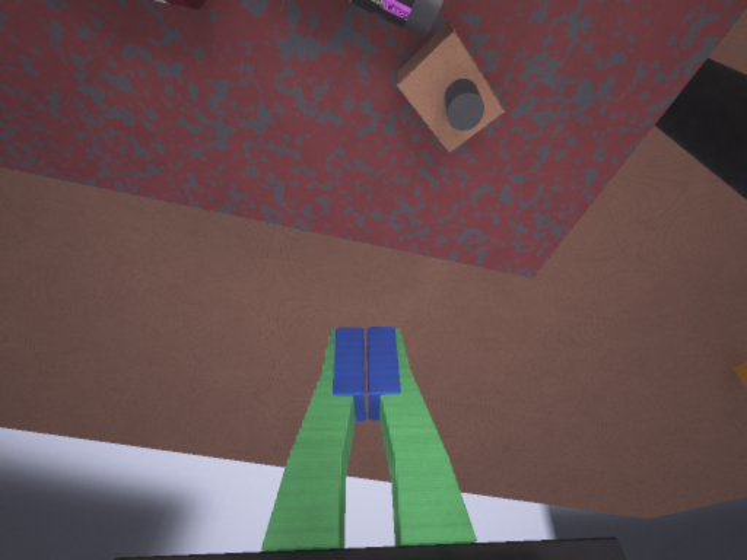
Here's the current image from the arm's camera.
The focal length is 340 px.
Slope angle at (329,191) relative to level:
0°
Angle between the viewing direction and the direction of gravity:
46°
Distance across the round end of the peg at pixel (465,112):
2.3 centimeters
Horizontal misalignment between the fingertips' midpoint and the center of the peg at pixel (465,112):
5.5 centimeters
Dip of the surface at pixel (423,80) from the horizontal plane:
0°
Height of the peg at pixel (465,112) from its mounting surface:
2.9 centimeters
